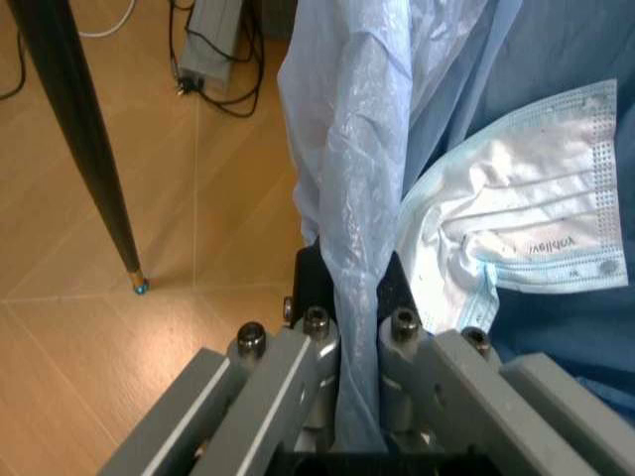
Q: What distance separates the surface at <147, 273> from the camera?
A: 77.7 centimeters
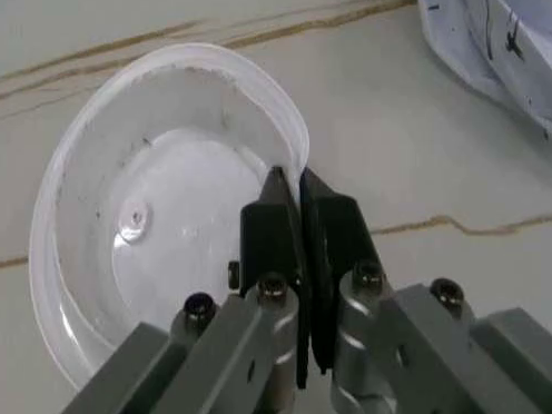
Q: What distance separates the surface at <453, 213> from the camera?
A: 13.5 centimeters
